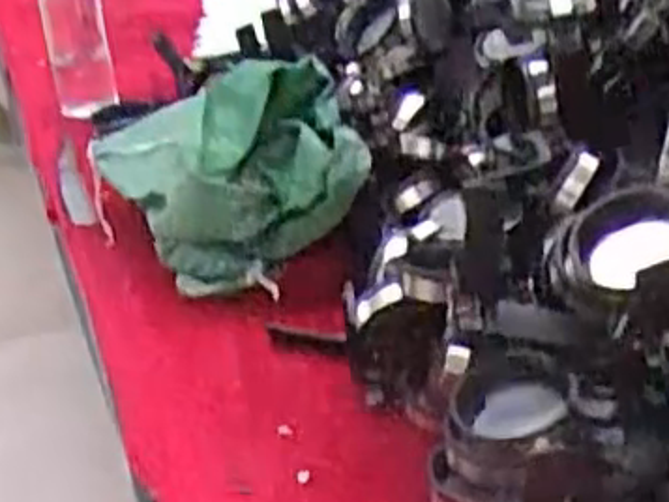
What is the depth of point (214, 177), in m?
0.812
